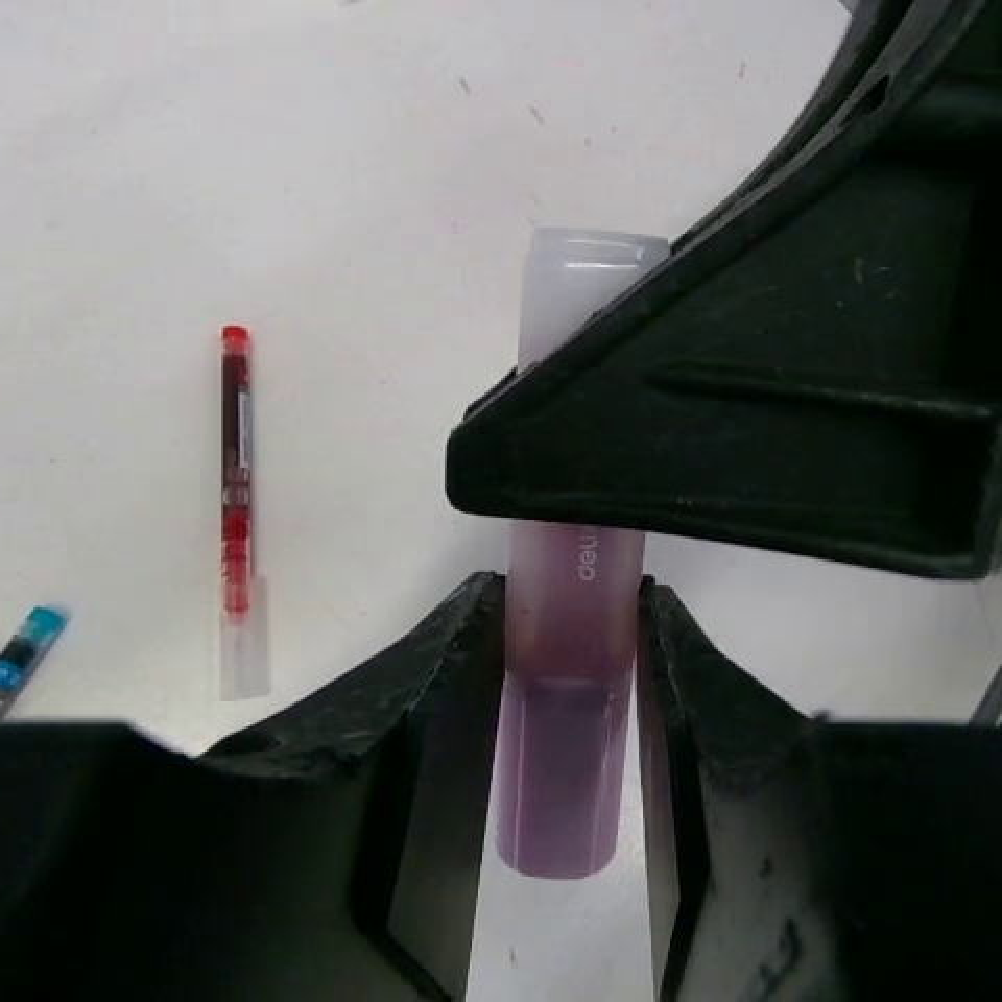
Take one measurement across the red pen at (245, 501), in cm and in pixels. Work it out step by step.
Actual size ~ 13.9 cm
Endpoints: (245, 328), (245, 696)
Apparent size = 696 - 328 = 368 px
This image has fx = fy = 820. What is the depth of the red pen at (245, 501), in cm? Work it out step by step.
Distance from the camera = focal length * actual size / apparent size = 820 * 13.9 / 368 = 31.0 cm
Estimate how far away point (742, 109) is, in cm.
47.1
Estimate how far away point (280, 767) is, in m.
0.061
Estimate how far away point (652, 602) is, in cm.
13.0
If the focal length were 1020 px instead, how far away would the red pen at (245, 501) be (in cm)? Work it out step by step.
Distance from the camera = focal length * actual size / apparent size = 1020 * 13.9 / 368 = 38.5 cm
